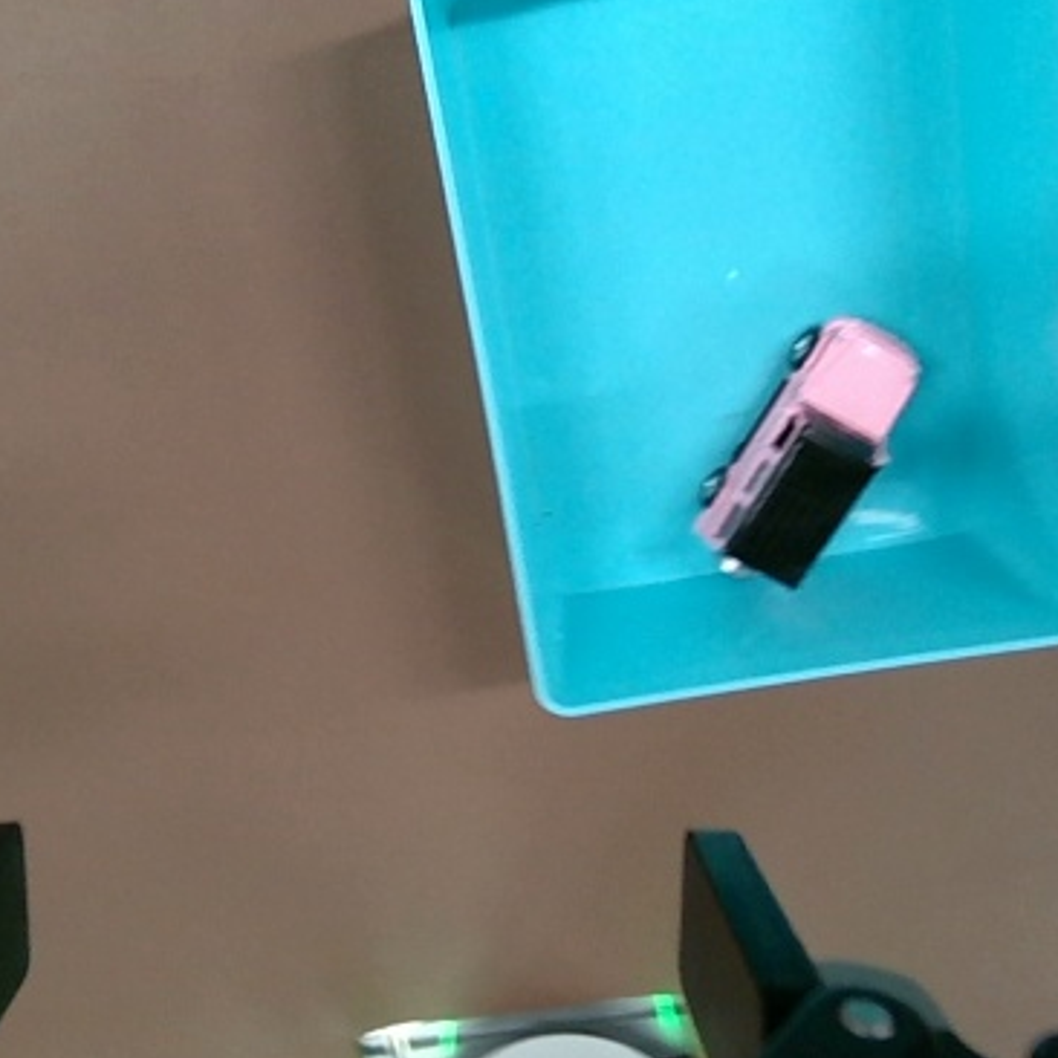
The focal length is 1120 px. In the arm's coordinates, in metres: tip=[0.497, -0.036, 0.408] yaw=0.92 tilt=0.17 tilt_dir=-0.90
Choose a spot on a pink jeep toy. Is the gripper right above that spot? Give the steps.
Pink jeep toy: pixel (816, 449)
Spot straight below the gripper: (444, 338)
Gap right in the image ~ 0.162 m
Gap up in the image ~ -0.034 m
Image right, in the arm's axes = (cos(yaw), sin(yaw)) = (cos(0.92), sin(0.92)) = (0.606, 0.796)
Image up, in the arm's axes = (-sin(yaw), cos(yaw)) = (-0.796, 0.606)
Move = gap right * image right + gap up * image up = 0.162 * (0.606, 0.796) + (-0.034) * (-0.796, 0.606) = (0.125, 0.108) m
Target = tip + move = (0.497, -0.036) + (0.125, 0.108) = (0.622, 0.072) m
Length of the move = sqrt(0.125**2 + 0.108**2) = 0.165 m
Lined up (within 0.02 m)? 0.165 >= 0.02, so no
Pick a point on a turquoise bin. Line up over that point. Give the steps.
Turquoise bin: pixel (744, 111)
Spot straight below the gripper: (444, 338)
Gap right in the image ~ 0.139 m
Gap up in the image ~ 0.107 m
Image right, in the arm's axes = (cos(yaw), sin(yaw)) = (cos(0.92), sin(0.92)) = (0.606, 0.796)
Image up, in the arm's axes = (-sin(yaw), cos(yaw)) = (-0.796, 0.606)
Move = gap right * image right + gap up * image up = 0.139 * (0.606, 0.796) + 0.107 * (-0.796, 0.606) = (-0.001, 0.175) m
Target = tip + move = (0.497, -0.036) + (-0.001, 0.175) = (0.496, 0.139) m
Length of the move = sqrt((-0.001)**2 + 0.175**2) = 0.175 m
Lined up to begin with (within 0.02 m)? 0.175 >= 0.02, so no
